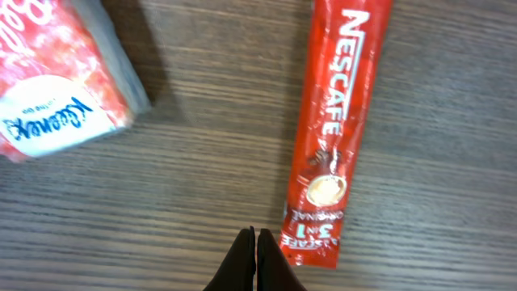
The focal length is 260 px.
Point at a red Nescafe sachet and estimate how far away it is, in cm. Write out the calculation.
Position in the image: (335, 121)
Opposite edges: (298, 126), (361, 135)
Size in the image = √((361 - 298)² + (135 - 126)²) = 64 px
Physical size ≈ 2.7 cm
Depth = focal length × physical size / size in the image = 260 × 2.7 / 64 = 11.0 cm
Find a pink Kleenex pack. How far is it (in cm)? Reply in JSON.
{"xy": [56, 89], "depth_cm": 8.5}
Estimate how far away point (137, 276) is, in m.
0.15
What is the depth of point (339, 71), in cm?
9.8
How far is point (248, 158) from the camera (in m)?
0.12
